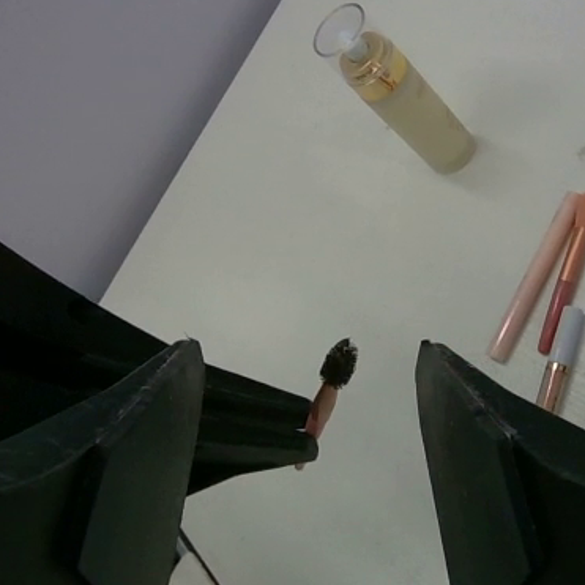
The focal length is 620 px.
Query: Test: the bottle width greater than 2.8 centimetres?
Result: Yep
